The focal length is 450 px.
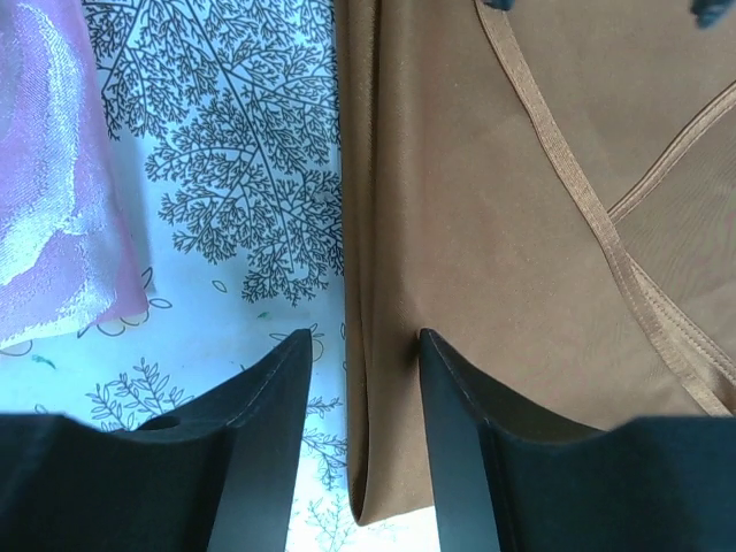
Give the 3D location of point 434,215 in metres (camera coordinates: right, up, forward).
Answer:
(0.022, 0.022, 0.155)

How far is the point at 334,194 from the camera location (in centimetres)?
14.7

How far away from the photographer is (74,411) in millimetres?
153

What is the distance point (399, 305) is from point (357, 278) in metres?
0.018

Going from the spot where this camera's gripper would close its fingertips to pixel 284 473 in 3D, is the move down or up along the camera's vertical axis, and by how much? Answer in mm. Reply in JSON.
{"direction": "down", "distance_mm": 23}

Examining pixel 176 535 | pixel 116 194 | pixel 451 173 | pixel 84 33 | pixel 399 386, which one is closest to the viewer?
pixel 176 535

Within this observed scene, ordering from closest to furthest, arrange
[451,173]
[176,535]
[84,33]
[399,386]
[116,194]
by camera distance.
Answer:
[176,535], [84,33], [116,194], [451,173], [399,386]

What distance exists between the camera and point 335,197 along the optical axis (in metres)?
0.147

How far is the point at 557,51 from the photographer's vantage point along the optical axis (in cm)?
14.6

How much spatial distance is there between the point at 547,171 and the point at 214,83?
11.5 cm

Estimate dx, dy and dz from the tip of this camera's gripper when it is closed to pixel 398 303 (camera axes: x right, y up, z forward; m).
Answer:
(0.012, 0.011, 0.010)

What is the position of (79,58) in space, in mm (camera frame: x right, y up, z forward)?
(-65, 50, 101)

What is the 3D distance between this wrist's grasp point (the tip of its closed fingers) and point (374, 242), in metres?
0.033

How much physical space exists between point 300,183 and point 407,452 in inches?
4.73

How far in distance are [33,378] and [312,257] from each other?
9.9 centimetres

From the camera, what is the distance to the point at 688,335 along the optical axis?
0.215m

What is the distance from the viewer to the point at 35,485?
31mm

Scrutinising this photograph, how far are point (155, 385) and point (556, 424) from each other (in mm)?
136

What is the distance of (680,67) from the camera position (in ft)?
0.528

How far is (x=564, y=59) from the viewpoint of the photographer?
0.484ft

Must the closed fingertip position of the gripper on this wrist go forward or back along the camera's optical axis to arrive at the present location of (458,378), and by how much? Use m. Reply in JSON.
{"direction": "back", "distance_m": 0.051}

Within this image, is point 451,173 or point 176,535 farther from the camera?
point 451,173

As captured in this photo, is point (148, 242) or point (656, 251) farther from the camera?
point (656, 251)

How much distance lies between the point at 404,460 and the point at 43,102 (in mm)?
172

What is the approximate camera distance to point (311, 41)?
12.7 cm

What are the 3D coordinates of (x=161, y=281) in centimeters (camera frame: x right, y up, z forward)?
(-6.6, 0.0, 14.4)

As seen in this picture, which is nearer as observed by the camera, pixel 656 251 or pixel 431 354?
pixel 431 354
